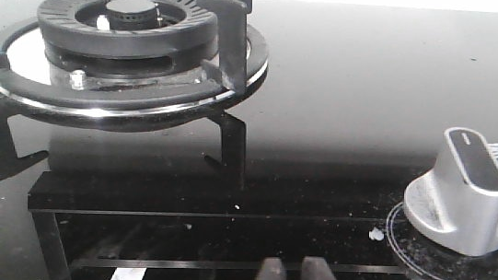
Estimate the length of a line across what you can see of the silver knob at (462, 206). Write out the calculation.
Actual size ≈ 3.7 cm
Edge pixels: (438, 243), (495, 159)
Size in the image = √((495 − 438)² + (243 − 159)²) = 102 px
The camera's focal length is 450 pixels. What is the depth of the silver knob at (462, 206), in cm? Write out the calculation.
Distance = focal length × actual size ÷ size in the image = 450 × 3.7 ÷ 102 = 16.3 cm
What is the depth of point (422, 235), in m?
0.187
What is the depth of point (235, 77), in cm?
26.6
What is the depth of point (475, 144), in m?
0.176
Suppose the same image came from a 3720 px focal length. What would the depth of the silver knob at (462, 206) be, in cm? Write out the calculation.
Distance = focal length × actual size ÷ size in the image = 3720 × 3.7 ÷ 102 = 134.9 cm
